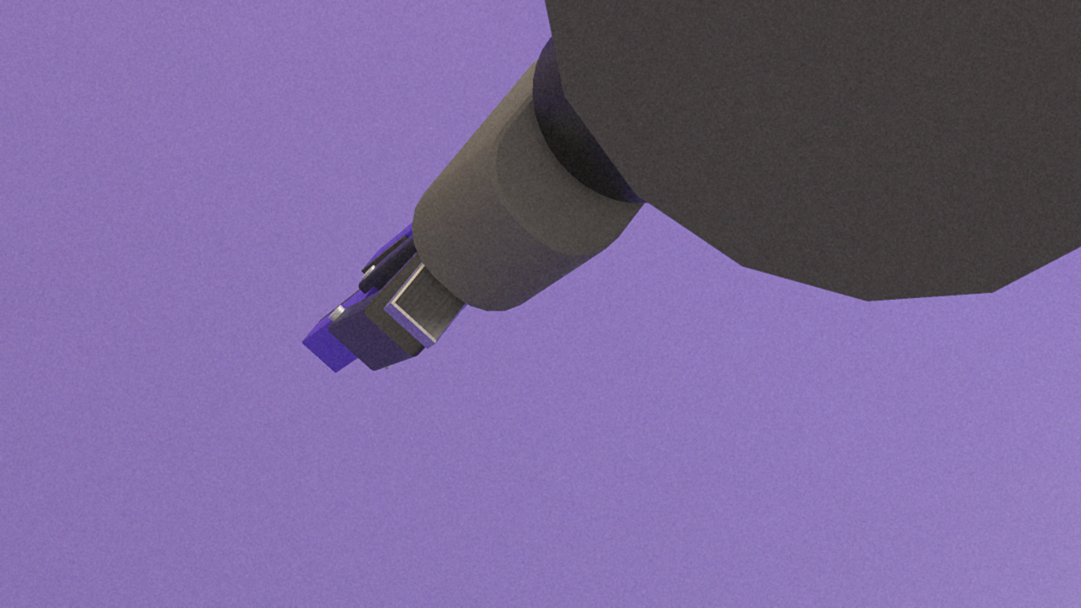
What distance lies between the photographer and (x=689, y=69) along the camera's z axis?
393 millimetres

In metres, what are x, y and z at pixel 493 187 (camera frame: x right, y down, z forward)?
(-0.010, -0.025, 0.505)

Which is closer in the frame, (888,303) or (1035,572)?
(1035,572)

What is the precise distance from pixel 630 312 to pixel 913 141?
61.9 cm

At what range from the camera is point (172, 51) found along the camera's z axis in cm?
112.3

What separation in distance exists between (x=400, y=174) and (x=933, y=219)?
68.3 centimetres

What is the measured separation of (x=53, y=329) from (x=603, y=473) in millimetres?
243

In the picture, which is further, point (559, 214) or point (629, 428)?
point (629, 428)

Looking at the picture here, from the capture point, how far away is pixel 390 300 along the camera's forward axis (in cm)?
54.3

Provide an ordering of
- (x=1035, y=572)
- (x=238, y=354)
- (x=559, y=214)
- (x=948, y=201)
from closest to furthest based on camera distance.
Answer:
(x=948, y=201), (x=559, y=214), (x=1035, y=572), (x=238, y=354)

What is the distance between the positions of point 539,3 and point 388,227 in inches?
7.04

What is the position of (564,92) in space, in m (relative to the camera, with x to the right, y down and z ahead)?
(0.004, -0.037, 0.407)

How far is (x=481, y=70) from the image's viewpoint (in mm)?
1120

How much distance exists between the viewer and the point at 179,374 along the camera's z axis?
0.971 m

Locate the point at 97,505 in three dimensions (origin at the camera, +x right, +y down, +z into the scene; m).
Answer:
(-0.175, 0.079, 0.920)

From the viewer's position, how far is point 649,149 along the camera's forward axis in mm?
409

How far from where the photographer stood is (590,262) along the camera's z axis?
3.368 ft

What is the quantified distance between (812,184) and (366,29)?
2.491ft

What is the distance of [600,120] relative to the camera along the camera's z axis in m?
0.408

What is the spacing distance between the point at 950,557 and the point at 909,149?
548 mm

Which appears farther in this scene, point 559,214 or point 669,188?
point 559,214

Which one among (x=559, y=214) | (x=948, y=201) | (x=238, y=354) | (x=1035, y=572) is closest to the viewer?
(x=948, y=201)

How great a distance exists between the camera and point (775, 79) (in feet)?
1.274
